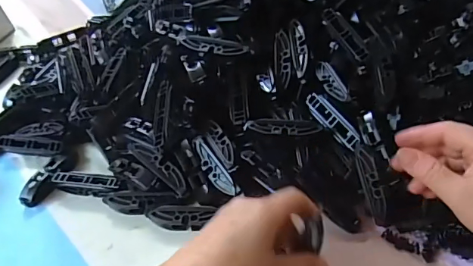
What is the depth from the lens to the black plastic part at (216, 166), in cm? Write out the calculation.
Opposite edges: (192, 140), (235, 196)
Real span parallel to the image plane ≈ 6.8 cm
Span in pixels = √((235 - 192)² + (196 - 140)²) = 71 px
Focal length ≈ 420 px
Depth = focal length × real span / span in pixels = 420 × 6.8 / 71 = 40.2 cm
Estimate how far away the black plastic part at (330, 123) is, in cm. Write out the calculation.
Opposite edges: (308, 95), (356, 144)
Real span parallel to the image plane ≈ 6.8 cm
Span in pixels = √((356 - 308)² + (144 - 95)²) = 69 px
Depth = focal length × real span / span in pixels = 420 × 6.8 / 69 = 41.4 cm
